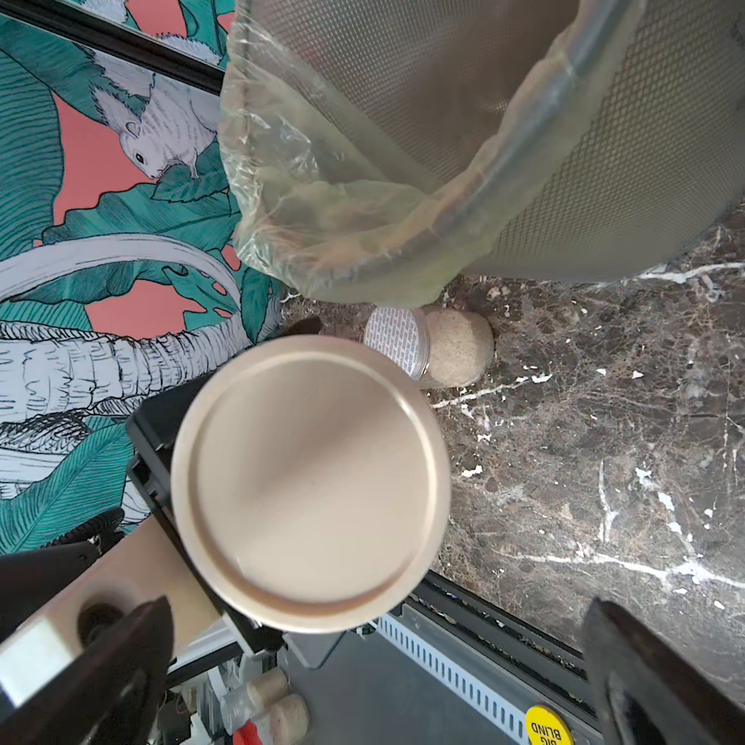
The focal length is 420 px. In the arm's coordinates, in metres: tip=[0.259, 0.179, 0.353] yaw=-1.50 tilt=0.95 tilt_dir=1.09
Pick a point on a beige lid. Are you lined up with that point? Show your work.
Beige lid: at (310, 461)
Where the gripper would land if lowered straight down: (723, 451)
Error right in the image: about -0.033 m
Error up in the image: about 0.028 m (as if seen from straight overhead; perspective puts the point's pixel below the landing spot)
Image right, in the arm's axes = (cos(yaw), sin(yaw)) = (cos(-1.50), sin(-1.50)) = (0.071, -0.997)
Image up, in the arm's axes = (-sin(yaw), cos(yaw)) = (0.997, 0.071)
Move = error right * image right + error up * image up = -0.033 * (0.071, -0.997) + 0.028 * (0.997, 0.071) = (0.026, 0.035) m
New position = tip + move = (0.259, 0.179) + (0.026, 0.035) = (0.285, 0.214) m
Distance to move = sqrt(0.026^2 + 0.035^2) = 0.044 m
Lined up (within 0.02 m)? 0.044 >= 0.02, so no
